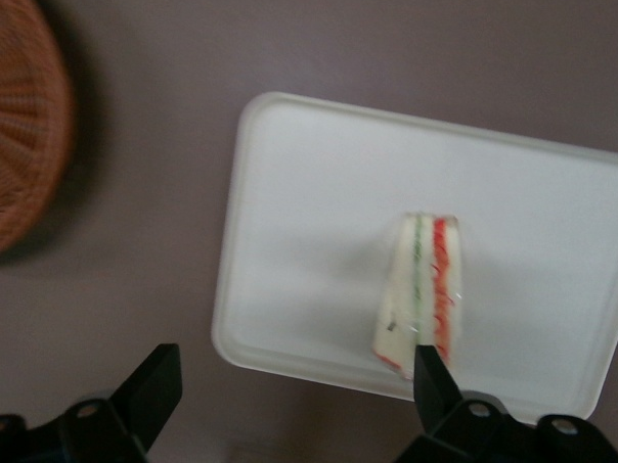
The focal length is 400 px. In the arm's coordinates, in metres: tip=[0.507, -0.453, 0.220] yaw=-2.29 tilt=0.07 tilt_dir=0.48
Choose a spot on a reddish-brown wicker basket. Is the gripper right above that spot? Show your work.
Reddish-brown wicker basket: at (26, 167)
Going straight down, the gripper lands at: (331, 246)
Offset right in the image ≈ -0.279 m
Offset up in the image ≈ 0.080 m
Image right, in the arm's axes = (cos(yaw), sin(yaw)) = (cos(-2.29), sin(-2.29)) = (-0.659, -0.752)
Image up, in the arm's axes = (-sin(yaw), cos(yaw)) = (0.752, -0.659)
Move = offset right * image right + offset up * image up = -0.279 * (-0.659, -0.752) + 0.080 * (0.752, -0.659) = (0.244, 0.157) m
Goal = tip + move = (0.507, -0.453) + (0.244, 0.157) = (0.751, -0.296) m
Length of the move = sqrt(0.244^2 + 0.157^2) = 0.290 m
Lined up (within 0.02 m)? 0.290 >= 0.02, so no
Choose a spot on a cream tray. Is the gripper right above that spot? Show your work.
Cream tray: at (307, 228)
Going straight down, the gripper lands at: (331, 246)
Offset right in the image ≈ -0.022 m
Offset up in the image ≈ 0.018 m
Image right, in the arm's axes = (cos(yaw), sin(yaw)) = (cos(-2.29), sin(-2.29)) = (-0.659, -0.752)
Image up, in the arm's axes = (-sin(yaw), cos(yaw)) = (0.752, -0.659)
Move = offset right * image right + offset up * image up = -0.022 * (-0.659, -0.752) + 0.018 * (0.752, -0.659) = (0.028, 0.005) m
Goal = tip + move = (0.507, -0.453) + (0.028, 0.005) = (0.535, -0.448) m
Length of the move = sqrt(0.028^2 + 0.005^2) = 0.028 m
Lined up (within 0.02 m)? 0.028 >= 0.02, so no
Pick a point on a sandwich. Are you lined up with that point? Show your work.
Sandwich: at (422, 299)
Going straight down, the gripper lands at: (331, 246)
Offset right in the image ≈ 0.086 m
Offset up in the image ≈ -0.052 m
Image right, in the arm's axes = (cos(yaw), sin(yaw)) = (cos(-2.29), sin(-2.29)) = (-0.659, -0.752)
Image up, in the arm's axes = (-sin(yaw), cos(yaw)) = (0.752, -0.659)
Move = offset right * image right + offset up * image up = 0.086 * (-0.659, -0.752) + (-0.052) * (0.752, -0.659) = (-0.096, -0.030) m
Goal = tip + move = (0.507, -0.453) + (-0.096, -0.030) = (0.411, -0.483) m
Length of the move = sqrt((-0.096)^2 + (-0.030)^2) = 0.101 m
Lined up (within 0.02 m)? 0.101 >= 0.02, so no
